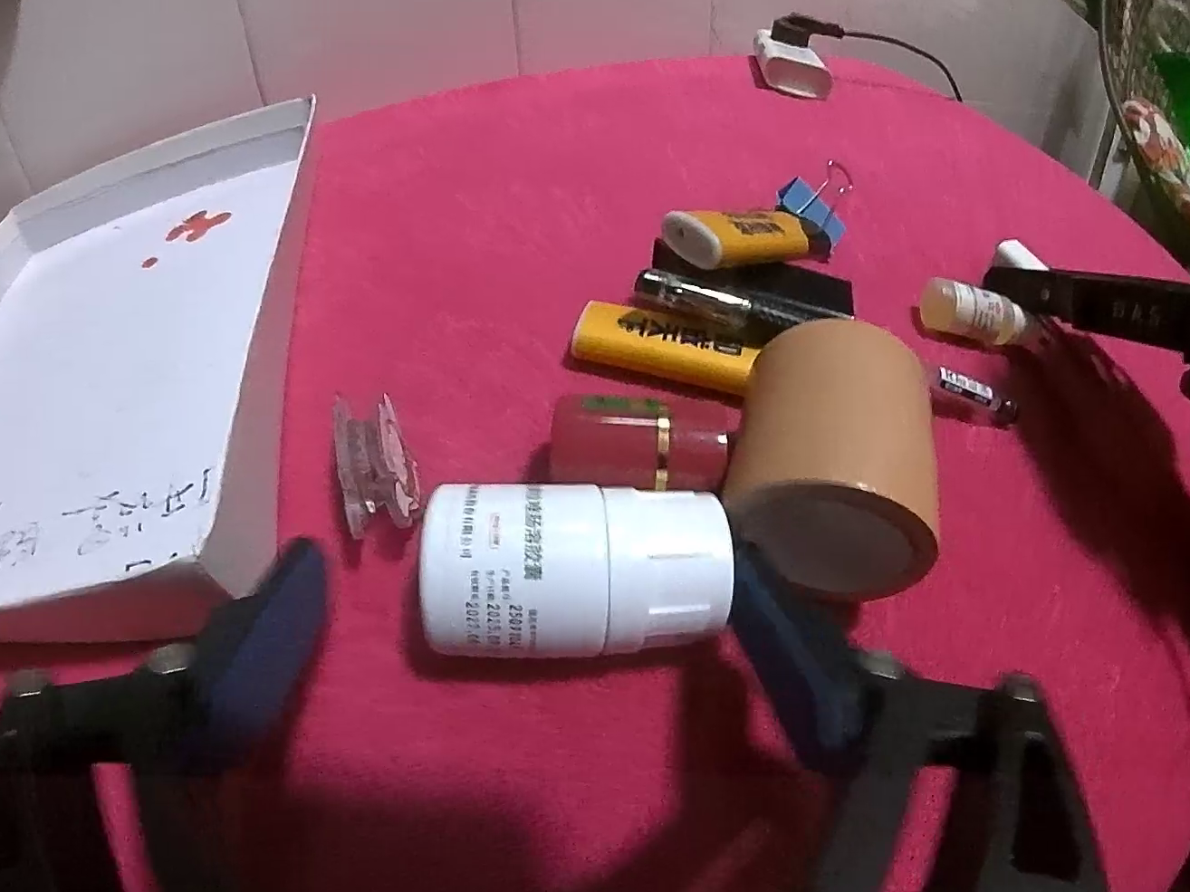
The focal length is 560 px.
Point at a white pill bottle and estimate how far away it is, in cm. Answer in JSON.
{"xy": [527, 571], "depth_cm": 9.4}
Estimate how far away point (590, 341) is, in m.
0.168
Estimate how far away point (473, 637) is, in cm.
9.6
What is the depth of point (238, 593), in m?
0.107
